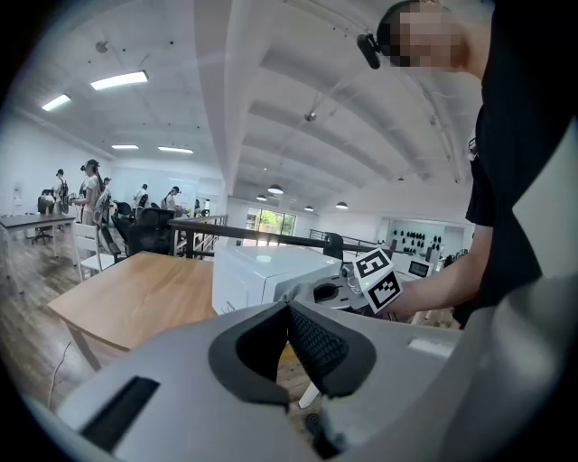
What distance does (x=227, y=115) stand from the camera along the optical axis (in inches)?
47.87

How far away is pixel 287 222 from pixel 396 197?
4440 mm

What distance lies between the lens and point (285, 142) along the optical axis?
3536 mm

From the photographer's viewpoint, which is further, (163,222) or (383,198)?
(383,198)

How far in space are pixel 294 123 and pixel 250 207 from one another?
12.241 ft

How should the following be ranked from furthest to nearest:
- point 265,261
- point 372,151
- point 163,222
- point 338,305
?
1. point 372,151
2. point 163,222
3. point 265,261
4. point 338,305

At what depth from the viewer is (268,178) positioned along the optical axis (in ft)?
19.283

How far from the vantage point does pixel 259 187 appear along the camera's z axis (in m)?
5.786

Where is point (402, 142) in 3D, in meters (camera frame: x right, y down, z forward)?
(2.802, -2.219, 2.389)

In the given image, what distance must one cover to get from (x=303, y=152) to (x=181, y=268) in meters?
4.438

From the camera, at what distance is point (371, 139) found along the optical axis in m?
2.748

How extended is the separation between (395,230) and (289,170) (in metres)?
5.142

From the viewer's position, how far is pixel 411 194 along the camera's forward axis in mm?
3845

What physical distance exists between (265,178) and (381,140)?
15.206ft

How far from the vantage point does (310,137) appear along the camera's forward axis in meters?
3.234

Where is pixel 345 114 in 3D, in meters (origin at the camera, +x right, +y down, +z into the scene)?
(1.205, -2.485, 2.202)

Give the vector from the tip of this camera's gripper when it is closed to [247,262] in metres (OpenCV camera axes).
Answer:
(-0.114, 0.026, 0.239)

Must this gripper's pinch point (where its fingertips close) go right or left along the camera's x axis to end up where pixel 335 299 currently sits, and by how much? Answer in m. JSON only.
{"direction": "right", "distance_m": 0.080}

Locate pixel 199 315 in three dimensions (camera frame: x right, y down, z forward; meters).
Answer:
(-0.326, 0.306, 0.404)

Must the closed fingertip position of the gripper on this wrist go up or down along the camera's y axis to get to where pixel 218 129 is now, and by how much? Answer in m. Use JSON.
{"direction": "up", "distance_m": 1.338}

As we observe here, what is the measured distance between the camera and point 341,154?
3717mm

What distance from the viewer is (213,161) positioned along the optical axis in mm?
4523

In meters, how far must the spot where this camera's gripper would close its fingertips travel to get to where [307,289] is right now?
0.146

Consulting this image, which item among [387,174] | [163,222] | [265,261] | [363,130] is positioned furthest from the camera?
[387,174]

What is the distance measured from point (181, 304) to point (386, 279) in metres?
0.658

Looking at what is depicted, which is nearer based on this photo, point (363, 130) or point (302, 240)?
point (302, 240)

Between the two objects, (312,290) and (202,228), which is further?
(202,228)
